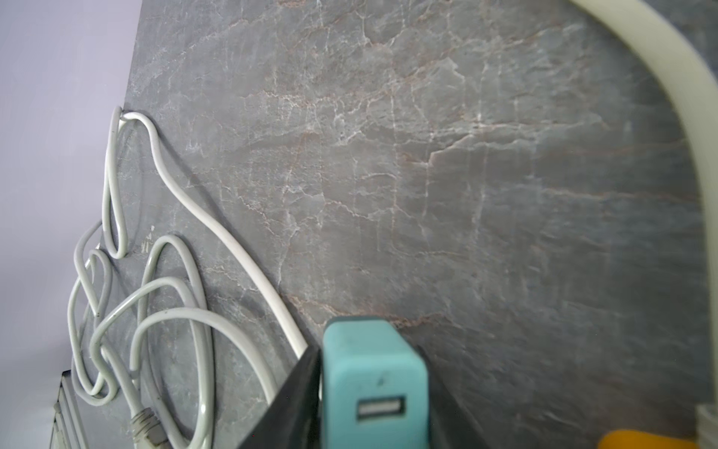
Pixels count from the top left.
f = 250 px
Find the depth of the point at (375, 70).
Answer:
About 125 mm.
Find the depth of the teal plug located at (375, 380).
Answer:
About 62 mm.
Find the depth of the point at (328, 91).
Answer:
About 140 mm.
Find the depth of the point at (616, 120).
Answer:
About 77 mm.
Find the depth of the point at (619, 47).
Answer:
About 78 mm.
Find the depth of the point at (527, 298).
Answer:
About 86 mm.
